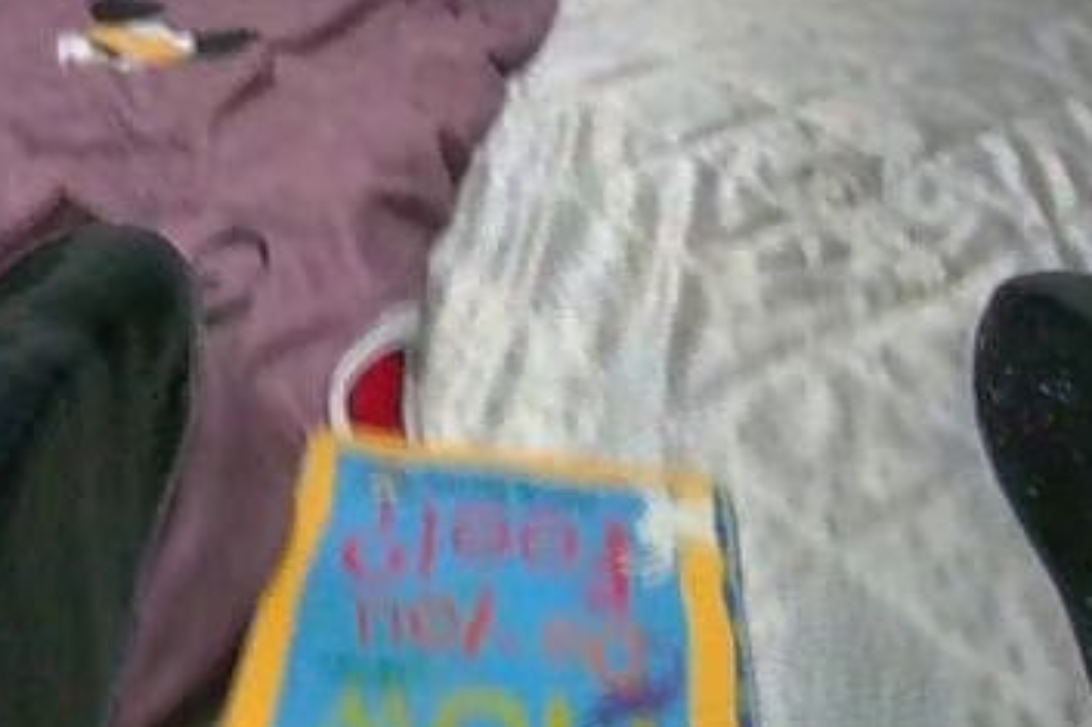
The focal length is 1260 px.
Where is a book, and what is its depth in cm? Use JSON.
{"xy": [493, 713], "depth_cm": 39.4}
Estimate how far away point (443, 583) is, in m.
0.437
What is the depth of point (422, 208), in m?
0.643
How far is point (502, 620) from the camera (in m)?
0.427
